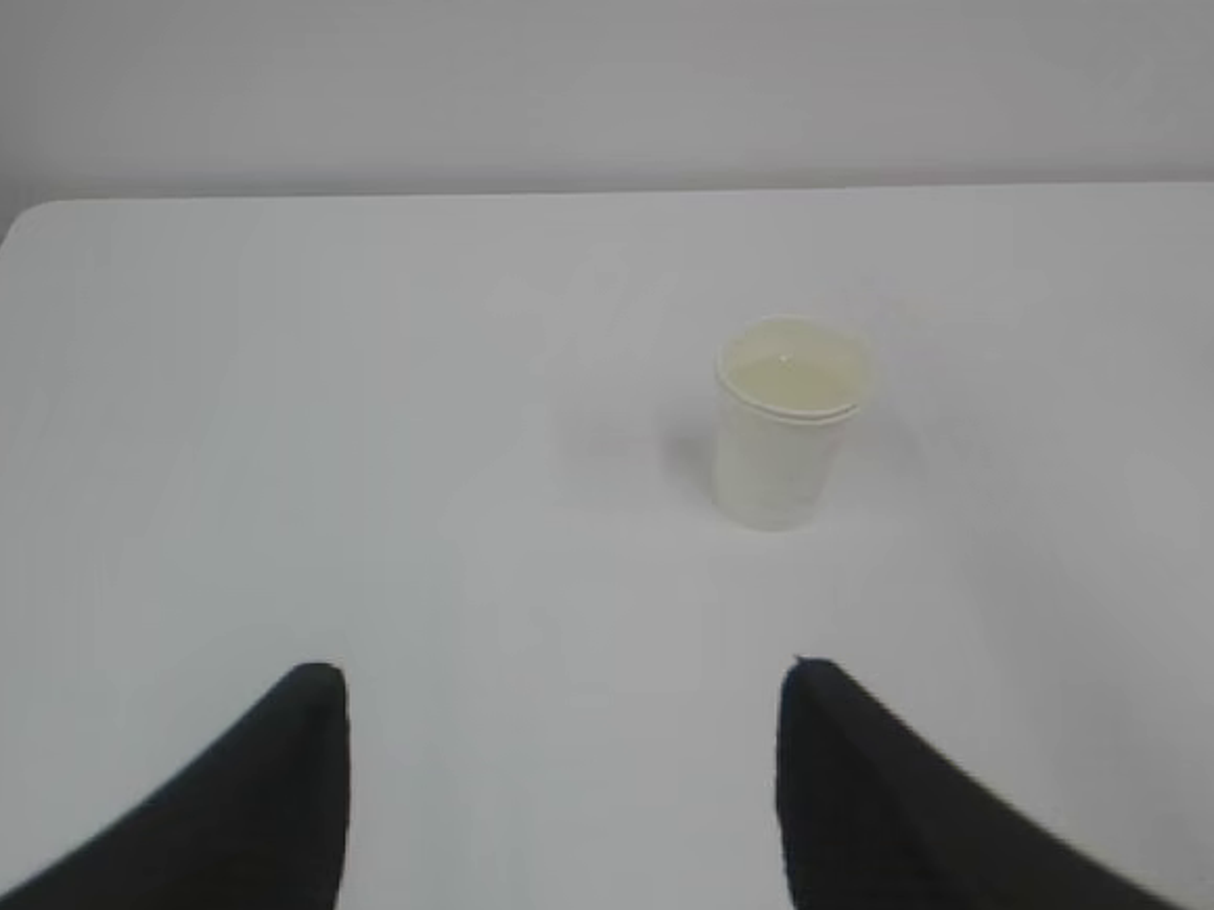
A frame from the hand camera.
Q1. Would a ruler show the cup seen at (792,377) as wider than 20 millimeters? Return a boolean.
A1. true

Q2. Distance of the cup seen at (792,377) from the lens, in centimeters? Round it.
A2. 49 centimeters

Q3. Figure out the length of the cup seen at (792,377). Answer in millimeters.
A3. 100 millimeters

